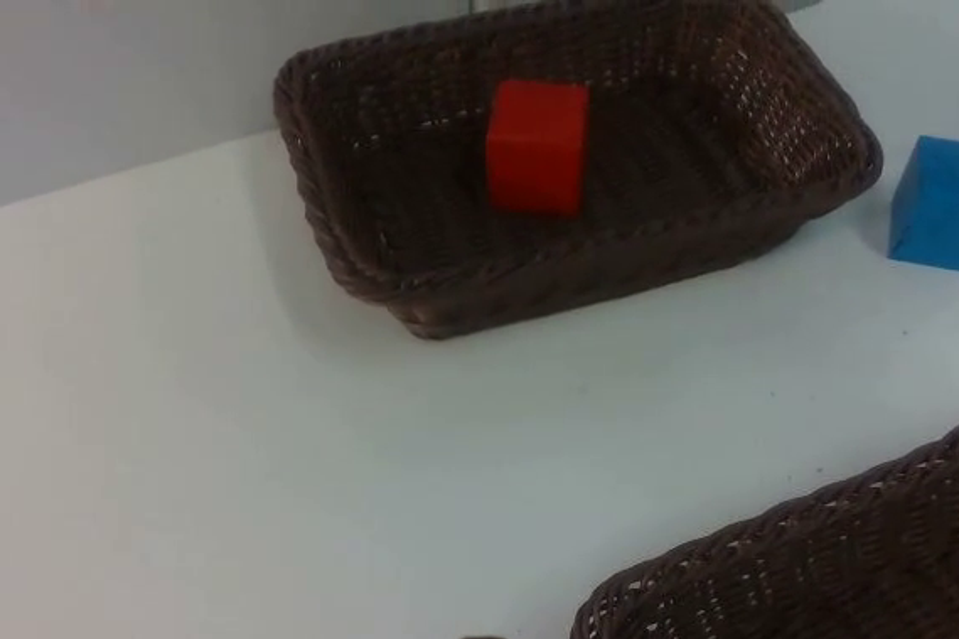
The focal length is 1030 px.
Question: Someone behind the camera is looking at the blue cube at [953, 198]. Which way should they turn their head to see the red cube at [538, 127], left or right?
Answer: Left

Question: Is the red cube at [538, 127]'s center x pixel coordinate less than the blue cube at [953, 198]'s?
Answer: Yes

